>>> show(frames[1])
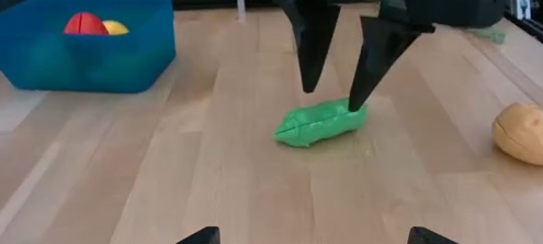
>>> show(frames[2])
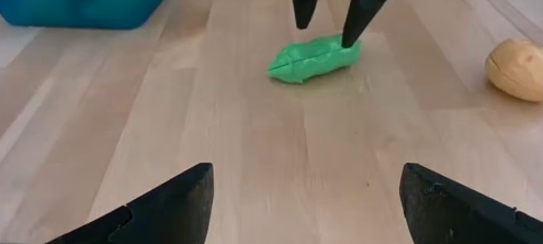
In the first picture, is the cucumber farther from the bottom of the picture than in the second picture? No
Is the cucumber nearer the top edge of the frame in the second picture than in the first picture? Yes
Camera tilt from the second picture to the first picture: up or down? Up
